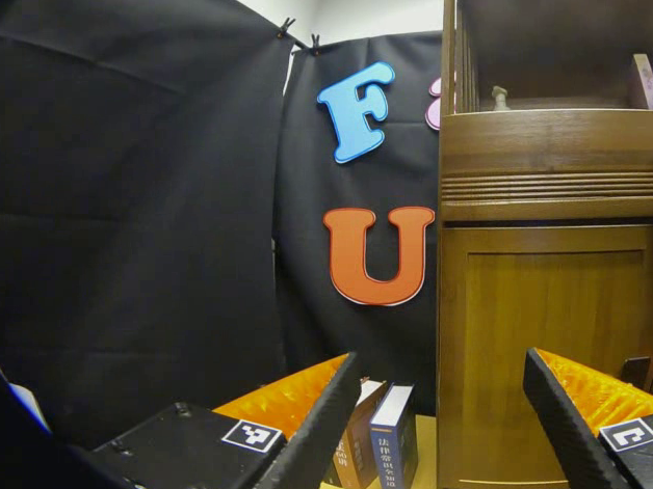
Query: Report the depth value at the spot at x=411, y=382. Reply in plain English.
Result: The spot at x=411, y=382 sits about 81.5 centimetres away.
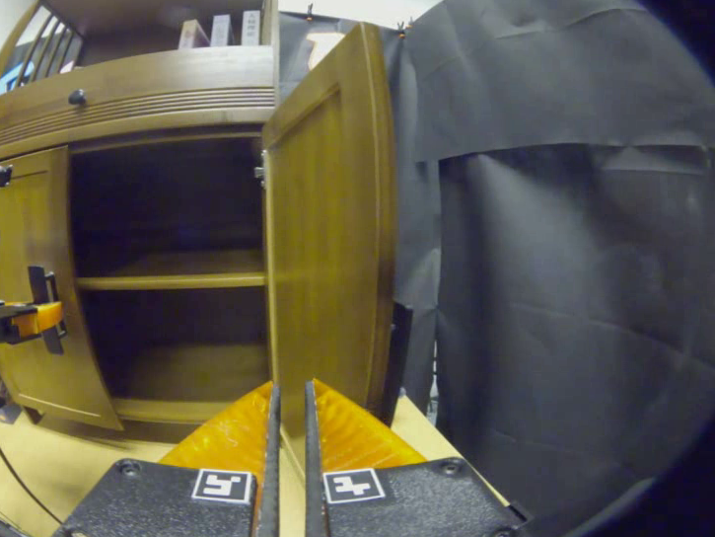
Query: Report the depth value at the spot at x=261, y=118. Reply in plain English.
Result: The spot at x=261, y=118 sits about 34.8 centimetres away.
